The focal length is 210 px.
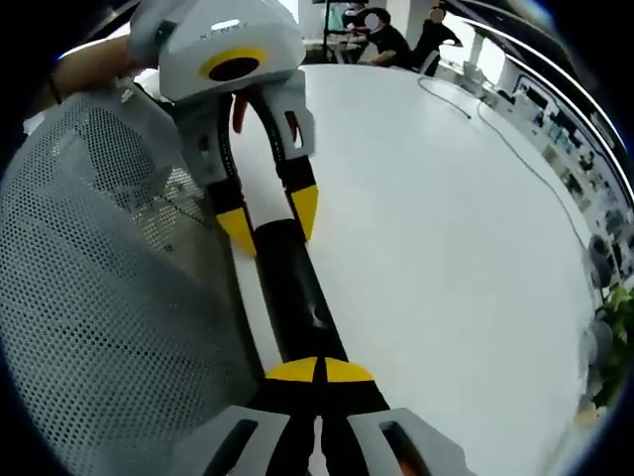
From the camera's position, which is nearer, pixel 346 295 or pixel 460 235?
pixel 346 295

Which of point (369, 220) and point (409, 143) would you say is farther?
point (409, 143)

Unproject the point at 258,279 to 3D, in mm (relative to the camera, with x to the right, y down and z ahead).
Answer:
(-48, 19, 163)

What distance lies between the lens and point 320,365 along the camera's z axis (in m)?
0.099

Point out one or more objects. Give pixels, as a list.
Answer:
- cable (495, 130)

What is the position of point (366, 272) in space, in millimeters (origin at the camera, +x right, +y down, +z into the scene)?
(40, 14, 168)

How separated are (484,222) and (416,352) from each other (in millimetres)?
187

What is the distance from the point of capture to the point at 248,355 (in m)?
0.144

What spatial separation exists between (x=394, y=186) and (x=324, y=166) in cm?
8.4

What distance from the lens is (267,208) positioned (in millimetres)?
197

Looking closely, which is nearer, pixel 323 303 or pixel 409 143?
pixel 323 303

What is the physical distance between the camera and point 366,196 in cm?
20.6

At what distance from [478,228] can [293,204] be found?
215 millimetres

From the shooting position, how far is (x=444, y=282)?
0.164 meters

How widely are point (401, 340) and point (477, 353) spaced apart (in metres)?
0.084

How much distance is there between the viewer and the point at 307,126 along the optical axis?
0.120 meters

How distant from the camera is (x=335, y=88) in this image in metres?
0.371

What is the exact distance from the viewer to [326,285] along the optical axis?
163 millimetres
